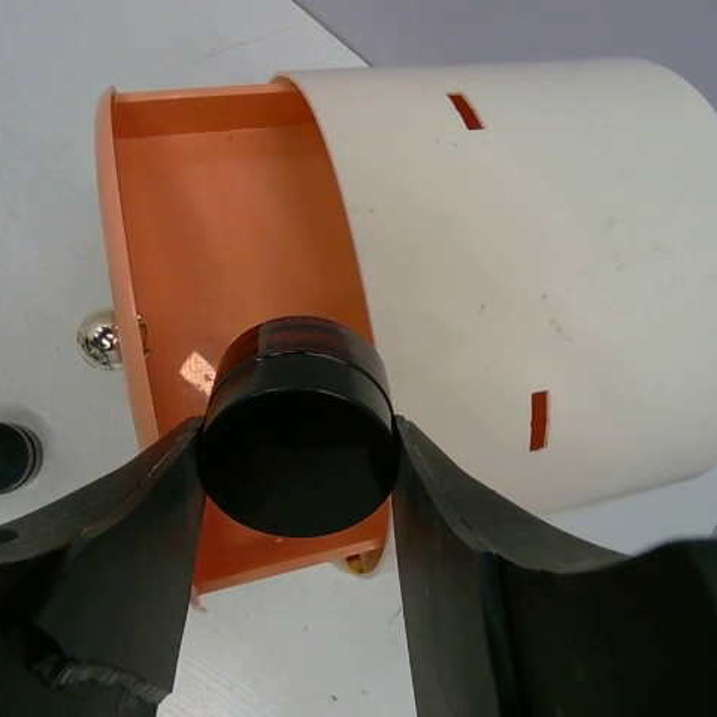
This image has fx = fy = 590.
<question>Need depth of the cream cylinder from the camera.
[a] 19.7 centimetres
[b] 12.8 centimetres</question>
<answer>a</answer>
<question>The little black jar at (298, 450) from the cream cylinder at (550, 254), distance?
[a] 4.0 centimetres
[b] 11.9 centimetres
[c] 6.9 centimetres
[d] 2.3 centimetres</question>
<answer>b</answer>
<question>Tell me how wide the little black jar is.
[a] 4.4 centimetres
[b] 8.4 centimetres</question>
<answer>a</answer>
<question>Depth estimate for the little black jar, please.
[a] 13.2 centimetres
[b] 7.1 centimetres</question>
<answer>a</answer>
